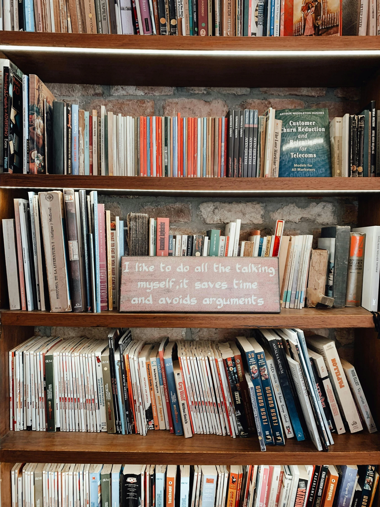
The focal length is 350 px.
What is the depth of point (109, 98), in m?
1.052
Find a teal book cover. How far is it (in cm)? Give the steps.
Position in the image: (304, 143)
Endpoints: (302, 109), (306, 176)
Apparent span = sqrt((306 - 302)**2 + (176 - 109)**2) = 67 px
Real span ~ 18.1 cm
Depth = focal length * real span / apparent span = 350 * 18.1 / 67 = 94.6 cm
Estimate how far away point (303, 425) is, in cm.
93.9
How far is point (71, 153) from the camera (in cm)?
89.0
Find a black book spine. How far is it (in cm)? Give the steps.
Position in the image: (73, 248)
Endpoints: (68, 188), (78, 311)
Apparent span = sqrt((78 - 68)**2 + (311 - 188)**2) = 123 px
Real span ~ 30.1 cm
Depth = focal length * real span / apparent span = 350 * 30.1 / 123 = 85.7 cm
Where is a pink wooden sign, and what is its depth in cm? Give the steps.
Position in the image: (199, 285)
Endpoints: (121, 284), (278, 285)
Apparent span = sqrt((278 - 121)**2 + (285 - 284)**2) = 157 px
Real span ~ 39.0 cm
Depth = focal length * real span / apparent span = 350 * 39.0 / 157 = 86.9 cm
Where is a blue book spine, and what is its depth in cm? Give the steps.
Position in the image: (97, 252)
Endpoints: (95, 190), (99, 312)
Apparent span = sqrt((99 - 95)**2 + (312 - 190)**2) = 122 px
Real span ~ 30.1 cm
Depth = focal length * real span / apparent span = 350 * 30.1 / 122 = 86.4 cm
